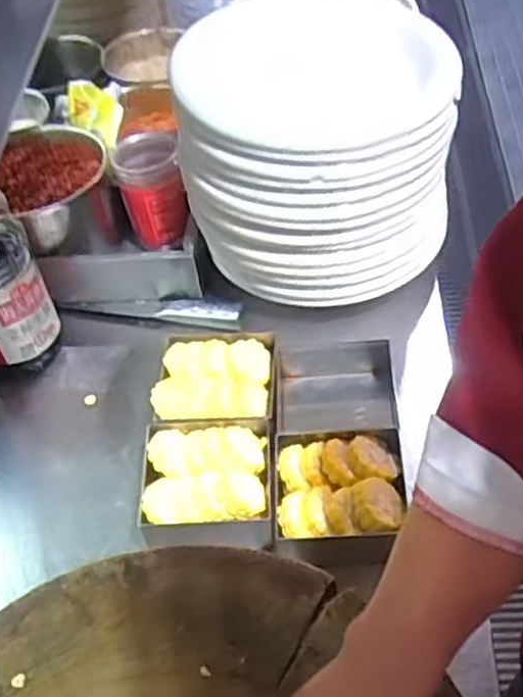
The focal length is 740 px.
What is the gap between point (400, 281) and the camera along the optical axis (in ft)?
2.94

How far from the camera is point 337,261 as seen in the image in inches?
32.88

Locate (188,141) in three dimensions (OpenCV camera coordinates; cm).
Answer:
(-7.2, -19.8, 78.8)

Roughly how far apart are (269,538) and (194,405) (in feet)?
0.54

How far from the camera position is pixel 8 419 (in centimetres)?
86.6

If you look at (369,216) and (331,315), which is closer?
(369,216)

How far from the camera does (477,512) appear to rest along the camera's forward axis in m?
0.39

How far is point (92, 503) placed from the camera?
763 millimetres

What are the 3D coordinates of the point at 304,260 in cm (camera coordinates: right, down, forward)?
(4.8, -9.0, 83.8)

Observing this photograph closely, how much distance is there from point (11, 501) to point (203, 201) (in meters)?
0.38

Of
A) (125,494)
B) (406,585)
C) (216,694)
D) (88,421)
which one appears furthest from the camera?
(88,421)

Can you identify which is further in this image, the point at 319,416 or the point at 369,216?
the point at 319,416

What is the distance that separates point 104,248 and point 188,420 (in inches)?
14.21

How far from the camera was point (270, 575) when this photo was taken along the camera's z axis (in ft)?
1.86

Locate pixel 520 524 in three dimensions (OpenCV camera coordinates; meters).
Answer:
(0.141, 0.095, 0.385)

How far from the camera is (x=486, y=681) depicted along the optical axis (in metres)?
0.58

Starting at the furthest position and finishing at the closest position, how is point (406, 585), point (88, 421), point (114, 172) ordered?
point (114, 172) → point (88, 421) → point (406, 585)

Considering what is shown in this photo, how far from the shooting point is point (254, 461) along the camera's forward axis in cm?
72.7

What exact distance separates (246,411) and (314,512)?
14.7 centimetres

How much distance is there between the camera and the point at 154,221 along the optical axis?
99.1 centimetres

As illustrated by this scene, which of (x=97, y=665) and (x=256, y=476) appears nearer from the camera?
(x=97, y=665)

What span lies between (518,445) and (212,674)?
299 millimetres

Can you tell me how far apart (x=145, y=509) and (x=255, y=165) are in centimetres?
35.1
